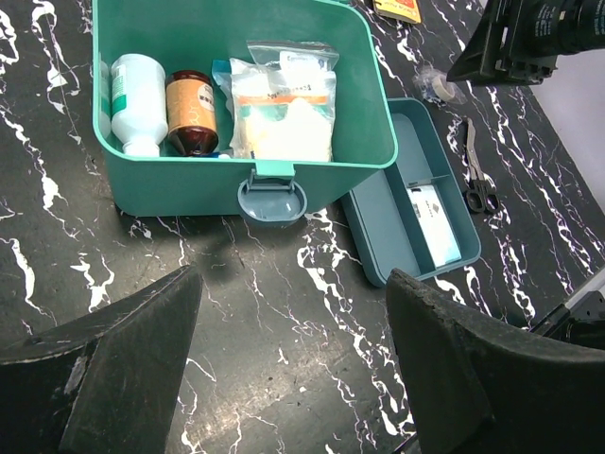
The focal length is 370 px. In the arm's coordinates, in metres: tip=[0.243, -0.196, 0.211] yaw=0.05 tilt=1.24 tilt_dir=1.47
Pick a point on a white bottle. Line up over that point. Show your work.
White bottle: at (133, 105)
Spot straight below the gripper: (203, 320)
Error right in the image ~ -0.080 m
Error up in the image ~ 0.165 m
Image right, in the arm's axes = (cos(yaw), sin(yaw)) = (cos(0.05), sin(0.05)) = (0.999, 0.050)
Image up, in the arm's axes = (-sin(yaw), cos(yaw)) = (-0.050, 0.999)
Move = error right * image right + error up * image up = -0.080 * (0.999, 0.050) + 0.165 * (-0.050, 0.999) = (-0.088, 0.161) m
Goal = tip + move = (0.243, -0.196) + (-0.088, 0.161) = (0.155, -0.035) m
Length of the move = sqrt((-0.088)**2 + 0.161**2) = 0.183 m
Already lined up (within 0.02 m)? 0.183 >= 0.02, so no
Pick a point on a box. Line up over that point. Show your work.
Box: at (237, 181)
Spot straight below the gripper: (203, 320)
Error right in the image ~ 0.001 m
Error up in the image ~ 0.090 m
Image right, in the arm's axes = (cos(yaw), sin(yaw)) = (cos(0.05), sin(0.05)) = (0.999, 0.050)
Image up, in the arm's axes = (-sin(yaw), cos(yaw)) = (-0.050, 0.999)
Move = error right * image right + error up * image up = 0.001 * (0.999, 0.050) + 0.090 * (-0.050, 0.999) = (-0.004, 0.090) m
Goal = tip + move = (0.243, -0.196) + (-0.004, 0.090) = (0.239, -0.106) m
Length of the move = sqrt((-0.004)**2 + 0.090**2) = 0.090 m
Already lined up (within 0.02 m)? 0.090 >= 0.02, so no
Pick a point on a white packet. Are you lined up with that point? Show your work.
White packet: at (434, 218)
Spot straight below the gripper: (203, 320)
Error right in the image ~ 0.261 m
Error up in the image ~ 0.131 m
Image right, in the arm's axes = (cos(yaw), sin(yaw)) = (cos(0.05), sin(0.05)) = (0.999, 0.050)
Image up, in the arm's axes = (-sin(yaw), cos(yaw)) = (-0.050, 0.999)
Move = error right * image right + error up * image up = 0.261 * (0.999, 0.050) + 0.131 * (-0.050, 0.999) = (0.254, 0.144) m
Goal = tip + move = (0.243, -0.196) + (0.254, 0.144) = (0.497, -0.052) m
Length of the move = sqrt(0.254**2 + 0.144**2) = 0.292 m
Lined up (within 0.02 m)? 0.292 >= 0.02, so no
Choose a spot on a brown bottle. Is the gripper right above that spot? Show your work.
Brown bottle: at (191, 113)
Spot straight below the gripper: (203, 320)
Error right in the image ~ -0.034 m
Error up in the image ~ 0.170 m
Image right, in the arm's axes = (cos(yaw), sin(yaw)) = (cos(0.05), sin(0.05)) = (0.999, 0.050)
Image up, in the arm's axes = (-sin(yaw), cos(yaw)) = (-0.050, 0.999)
Move = error right * image right + error up * image up = -0.034 * (0.999, 0.050) + 0.170 * (-0.050, 0.999) = (-0.042, 0.168) m
Goal = tip + move = (0.243, -0.196) + (-0.042, 0.168) = (0.201, -0.028) m
Length of the move = sqrt((-0.042)**2 + 0.168**2) = 0.173 m
Lined up (within 0.02 m)? 0.173 >= 0.02, so no
